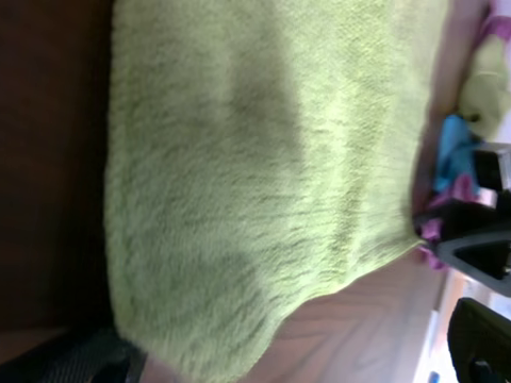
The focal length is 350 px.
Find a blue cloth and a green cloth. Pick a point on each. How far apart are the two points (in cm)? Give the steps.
Blue cloth: at (457, 143), depth: about 49.9 cm
Green cloth: at (269, 90), depth: about 12.4 cm
Gap in the image plane: about 24.6 cm
Depth gap = 49.9 - 12.4 = 37.5 cm
Total distance = sqrt(gap in the image plane^2 + depth gap^2) = sqrt(24.6^2 + 37.5^2) = 44.8 cm
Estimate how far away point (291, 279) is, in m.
0.162
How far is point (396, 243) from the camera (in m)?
0.314
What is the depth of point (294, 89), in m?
0.136
